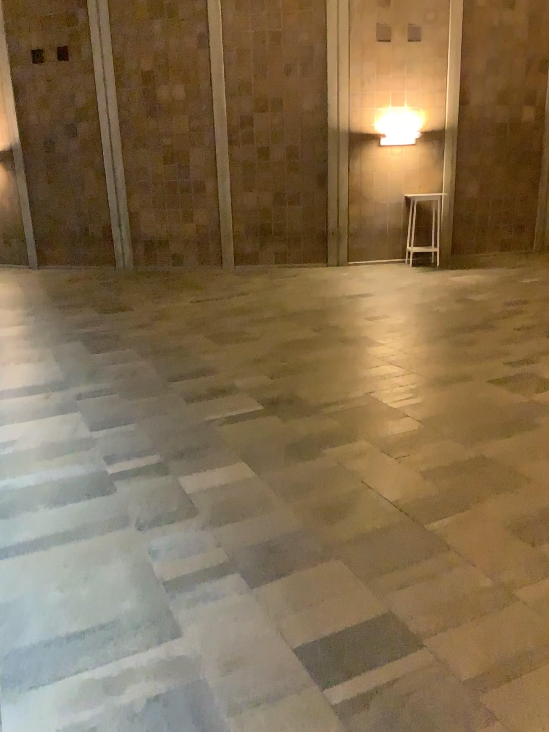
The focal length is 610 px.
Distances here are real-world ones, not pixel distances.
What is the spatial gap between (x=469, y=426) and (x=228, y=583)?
6.81 feet

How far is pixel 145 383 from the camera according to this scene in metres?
4.84

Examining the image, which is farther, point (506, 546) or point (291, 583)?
point (506, 546)

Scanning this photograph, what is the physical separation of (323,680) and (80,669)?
31.4 inches

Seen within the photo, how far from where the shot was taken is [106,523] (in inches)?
112

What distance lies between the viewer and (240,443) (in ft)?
12.2

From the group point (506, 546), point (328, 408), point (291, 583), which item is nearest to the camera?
point (291, 583)

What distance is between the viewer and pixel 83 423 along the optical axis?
4.09m

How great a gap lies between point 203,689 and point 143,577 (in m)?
0.65

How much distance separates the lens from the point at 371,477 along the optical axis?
3.22 metres

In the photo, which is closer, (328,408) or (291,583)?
(291,583)

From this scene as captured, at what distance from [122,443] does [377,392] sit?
187 cm

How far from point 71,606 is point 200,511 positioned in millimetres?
789

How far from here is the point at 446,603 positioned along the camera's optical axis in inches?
88.5

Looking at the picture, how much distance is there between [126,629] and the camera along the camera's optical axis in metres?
2.17

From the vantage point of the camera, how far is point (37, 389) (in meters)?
4.78

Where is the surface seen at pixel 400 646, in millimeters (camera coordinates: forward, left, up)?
(2049, -429, -974)

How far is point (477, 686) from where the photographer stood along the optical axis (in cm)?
188

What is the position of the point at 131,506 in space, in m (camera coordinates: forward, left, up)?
(3.01, 0.70, -0.73)

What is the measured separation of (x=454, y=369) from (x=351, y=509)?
7.88ft

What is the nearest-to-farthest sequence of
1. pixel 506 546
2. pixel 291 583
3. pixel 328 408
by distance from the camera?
pixel 291 583 < pixel 506 546 < pixel 328 408

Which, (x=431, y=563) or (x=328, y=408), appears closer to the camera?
(x=431, y=563)

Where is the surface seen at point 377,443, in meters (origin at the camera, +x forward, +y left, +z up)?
(3.64, -0.62, -0.51)
